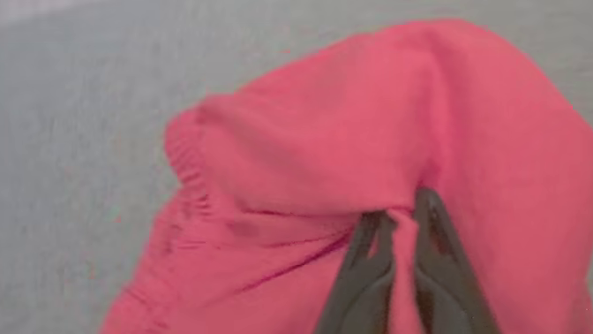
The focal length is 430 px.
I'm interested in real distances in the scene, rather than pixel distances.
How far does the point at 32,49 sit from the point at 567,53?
32.2cm

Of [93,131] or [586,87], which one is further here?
[93,131]

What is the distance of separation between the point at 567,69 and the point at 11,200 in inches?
12.15

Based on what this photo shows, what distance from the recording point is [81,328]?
0.221 metres

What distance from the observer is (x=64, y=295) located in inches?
8.97

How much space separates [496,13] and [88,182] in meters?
0.248

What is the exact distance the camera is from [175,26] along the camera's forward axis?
284 mm

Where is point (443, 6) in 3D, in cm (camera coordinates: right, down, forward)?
(9.0, -10.1, 25.6)

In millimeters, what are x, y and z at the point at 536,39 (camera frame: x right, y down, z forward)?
(143, -78, 234)

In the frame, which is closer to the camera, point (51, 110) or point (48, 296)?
point (48, 296)

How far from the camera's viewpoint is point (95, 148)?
0.838 ft

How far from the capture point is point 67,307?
0.740 ft

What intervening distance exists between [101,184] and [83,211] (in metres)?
0.015

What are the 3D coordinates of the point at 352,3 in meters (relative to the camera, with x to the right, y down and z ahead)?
(0.035, -0.102, 0.269)

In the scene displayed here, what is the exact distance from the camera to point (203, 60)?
26.8 cm

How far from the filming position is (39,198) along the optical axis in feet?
0.822

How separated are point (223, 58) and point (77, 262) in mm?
129

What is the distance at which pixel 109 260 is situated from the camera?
0.754 ft

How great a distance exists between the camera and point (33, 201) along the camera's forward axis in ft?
0.822

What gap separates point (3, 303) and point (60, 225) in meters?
0.042
